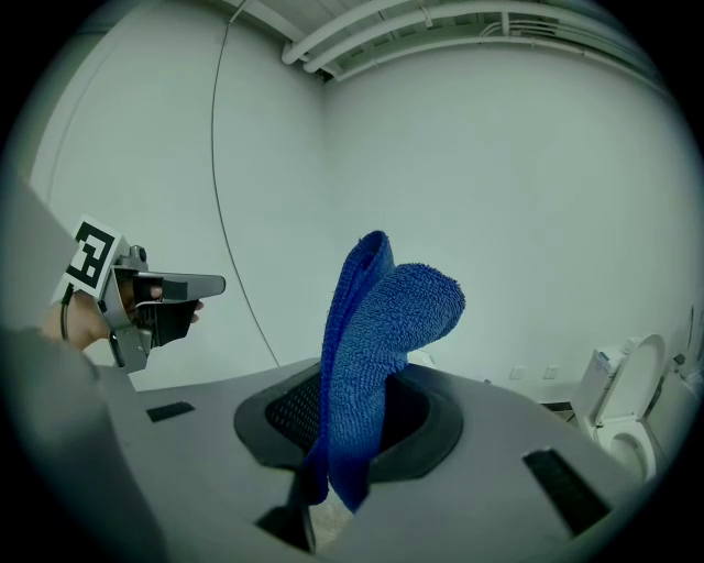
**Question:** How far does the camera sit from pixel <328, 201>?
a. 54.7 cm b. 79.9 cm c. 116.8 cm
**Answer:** c

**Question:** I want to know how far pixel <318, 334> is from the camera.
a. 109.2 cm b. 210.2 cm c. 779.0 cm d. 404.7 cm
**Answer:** a

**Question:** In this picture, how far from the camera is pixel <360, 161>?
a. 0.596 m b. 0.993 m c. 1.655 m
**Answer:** b

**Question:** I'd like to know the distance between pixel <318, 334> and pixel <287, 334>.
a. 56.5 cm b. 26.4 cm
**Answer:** b

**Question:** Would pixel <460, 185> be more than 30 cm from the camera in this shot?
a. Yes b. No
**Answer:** a

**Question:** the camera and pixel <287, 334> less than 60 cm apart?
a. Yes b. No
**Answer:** b

